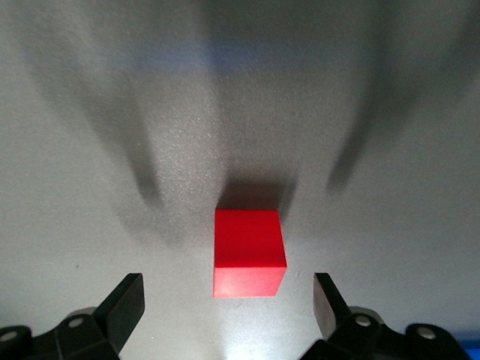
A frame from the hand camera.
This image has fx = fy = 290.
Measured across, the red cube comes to 3.4 cm.
